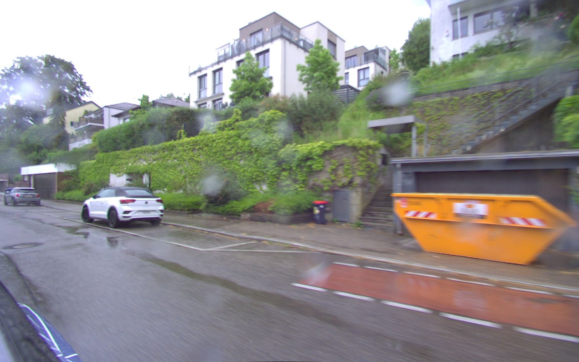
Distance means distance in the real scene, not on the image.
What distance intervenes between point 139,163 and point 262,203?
14592mm

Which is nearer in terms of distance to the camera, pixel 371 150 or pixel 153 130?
pixel 371 150

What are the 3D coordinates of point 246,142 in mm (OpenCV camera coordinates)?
(-1912, -1803, 14801)

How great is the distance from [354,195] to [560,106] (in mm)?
7876

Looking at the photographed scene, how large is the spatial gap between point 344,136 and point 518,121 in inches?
279

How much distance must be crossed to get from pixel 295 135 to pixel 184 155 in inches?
322

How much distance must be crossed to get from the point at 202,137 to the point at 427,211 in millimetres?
13091

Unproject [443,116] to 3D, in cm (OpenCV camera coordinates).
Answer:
(798, -313, 1517)

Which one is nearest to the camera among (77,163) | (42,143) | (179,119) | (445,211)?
(445,211)

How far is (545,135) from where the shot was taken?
1273 cm

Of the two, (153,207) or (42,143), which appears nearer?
(153,207)

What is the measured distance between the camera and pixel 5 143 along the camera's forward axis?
5978cm

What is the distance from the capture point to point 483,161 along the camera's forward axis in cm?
849

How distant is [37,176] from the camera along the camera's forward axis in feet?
112

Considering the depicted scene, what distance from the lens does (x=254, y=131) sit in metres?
14.5

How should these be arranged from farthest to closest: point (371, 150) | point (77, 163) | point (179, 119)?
point (77, 163), point (179, 119), point (371, 150)

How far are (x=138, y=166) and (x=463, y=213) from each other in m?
21.8

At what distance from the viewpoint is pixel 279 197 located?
12.3 metres

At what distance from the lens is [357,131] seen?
12692 mm

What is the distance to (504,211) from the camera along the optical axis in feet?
21.3

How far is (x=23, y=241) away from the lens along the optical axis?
8.23 metres

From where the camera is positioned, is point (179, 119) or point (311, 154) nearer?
point (311, 154)

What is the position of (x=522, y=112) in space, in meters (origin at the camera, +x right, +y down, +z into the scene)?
(9.62, -2.65, 12.22)
